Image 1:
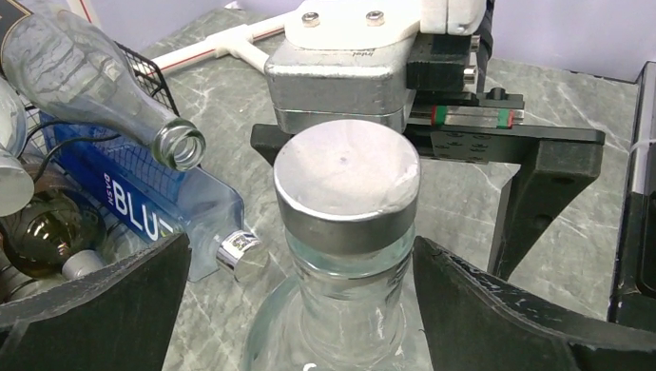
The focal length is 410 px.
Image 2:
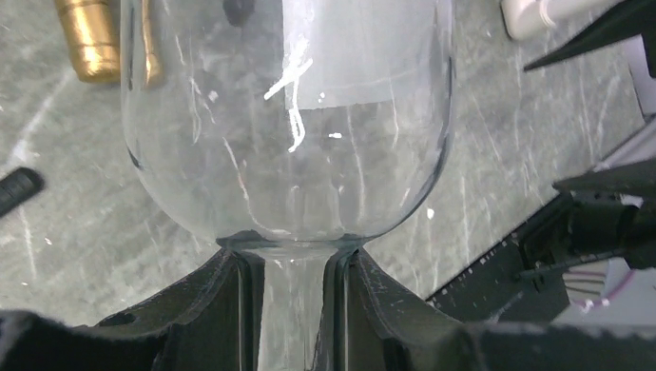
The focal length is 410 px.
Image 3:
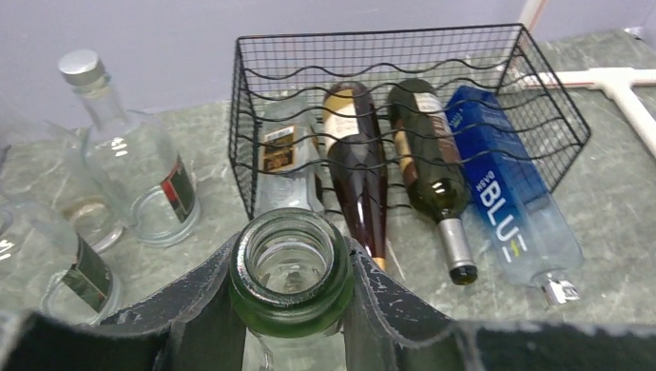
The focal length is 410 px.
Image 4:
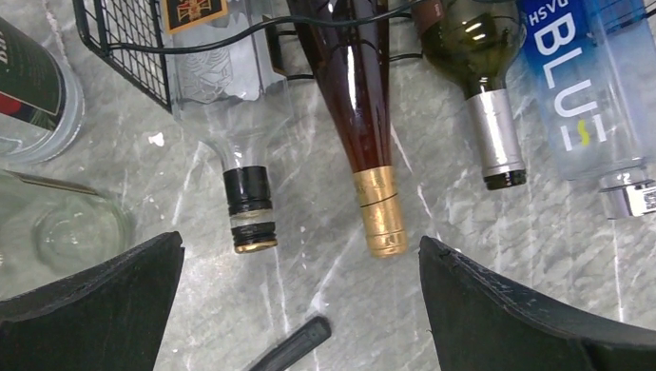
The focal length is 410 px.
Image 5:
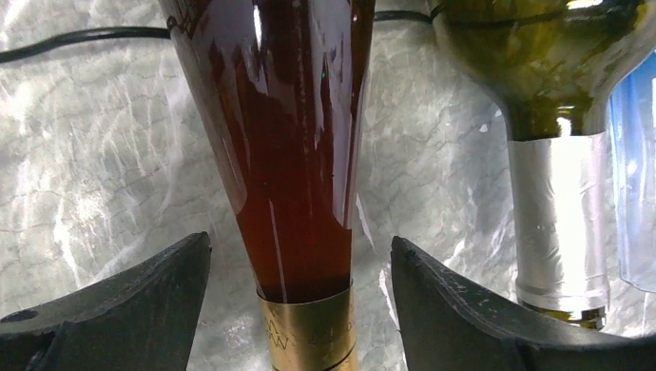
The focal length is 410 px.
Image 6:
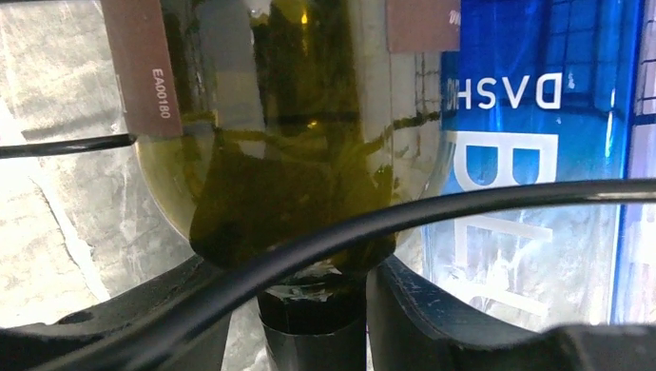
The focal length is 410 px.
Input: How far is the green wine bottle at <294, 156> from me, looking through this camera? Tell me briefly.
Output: The depth is 7.5 cm.
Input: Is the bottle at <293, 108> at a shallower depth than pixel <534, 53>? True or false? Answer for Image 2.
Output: true
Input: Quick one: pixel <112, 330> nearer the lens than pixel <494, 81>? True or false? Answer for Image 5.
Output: true
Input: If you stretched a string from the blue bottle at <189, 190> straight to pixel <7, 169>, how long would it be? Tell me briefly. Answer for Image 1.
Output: 12.1 cm or so.
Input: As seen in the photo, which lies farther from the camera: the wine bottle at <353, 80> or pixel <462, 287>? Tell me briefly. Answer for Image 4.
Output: The wine bottle at <353, 80> sits farther back.
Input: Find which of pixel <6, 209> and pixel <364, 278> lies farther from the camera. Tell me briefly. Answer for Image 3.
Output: Pixel <6, 209> is further.
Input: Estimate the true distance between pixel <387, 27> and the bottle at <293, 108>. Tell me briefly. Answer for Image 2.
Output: They're about 3.0 cm apart.
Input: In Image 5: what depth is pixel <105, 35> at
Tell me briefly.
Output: Around 13.9 cm.
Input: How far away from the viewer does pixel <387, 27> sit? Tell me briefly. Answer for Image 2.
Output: Somewhere near 10.1 cm.
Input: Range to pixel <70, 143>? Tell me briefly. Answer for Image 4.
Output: I'd estimate 32.1 cm.
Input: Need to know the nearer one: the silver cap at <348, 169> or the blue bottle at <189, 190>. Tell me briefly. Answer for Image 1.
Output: The silver cap is closer.
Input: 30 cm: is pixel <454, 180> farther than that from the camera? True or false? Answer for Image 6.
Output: false
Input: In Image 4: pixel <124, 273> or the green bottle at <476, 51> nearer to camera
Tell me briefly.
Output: Pixel <124, 273>, by the look of it.
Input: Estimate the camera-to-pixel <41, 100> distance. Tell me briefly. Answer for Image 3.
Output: Roughly 58.9 cm.
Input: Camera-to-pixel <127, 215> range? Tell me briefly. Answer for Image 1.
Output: Close to 34.7 cm.
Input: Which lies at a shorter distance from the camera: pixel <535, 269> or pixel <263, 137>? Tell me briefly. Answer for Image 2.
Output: Should be pixel <263, 137>.
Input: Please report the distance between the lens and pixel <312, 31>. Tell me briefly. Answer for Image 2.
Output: I'd estimate 9.7 cm.
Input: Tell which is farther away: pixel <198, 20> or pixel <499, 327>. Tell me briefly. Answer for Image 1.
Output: Farther: pixel <198, 20>
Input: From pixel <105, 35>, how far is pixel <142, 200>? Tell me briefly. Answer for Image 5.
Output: Roughly 5.8 cm.
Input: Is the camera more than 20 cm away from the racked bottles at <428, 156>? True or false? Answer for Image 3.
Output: true
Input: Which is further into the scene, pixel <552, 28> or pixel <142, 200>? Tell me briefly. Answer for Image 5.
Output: Pixel <142, 200> is more distant.
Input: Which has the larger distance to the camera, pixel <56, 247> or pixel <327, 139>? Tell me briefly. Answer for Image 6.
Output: My answer is pixel <56, 247>.
